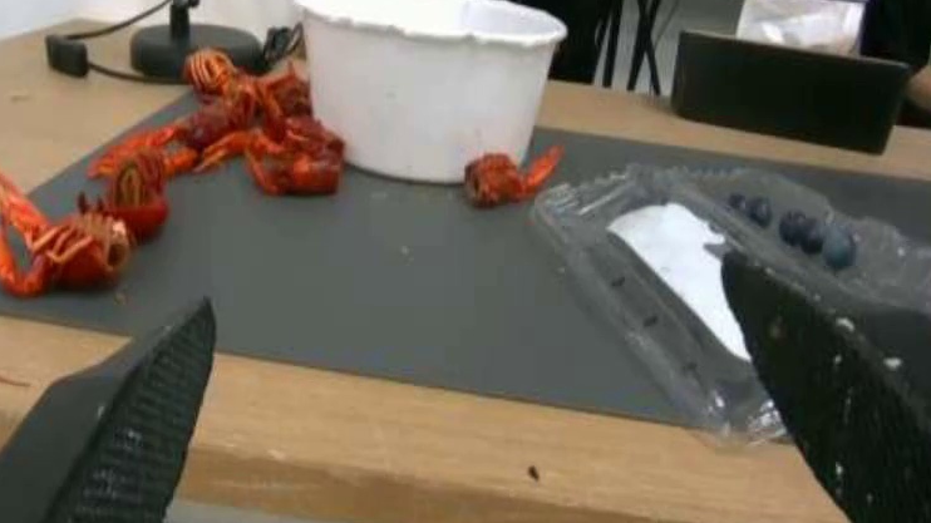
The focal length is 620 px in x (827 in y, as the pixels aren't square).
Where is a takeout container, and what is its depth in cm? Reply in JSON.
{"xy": [428, 77], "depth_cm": 43.0}
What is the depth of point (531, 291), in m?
0.36
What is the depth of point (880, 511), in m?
0.08
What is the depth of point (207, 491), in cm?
24.3
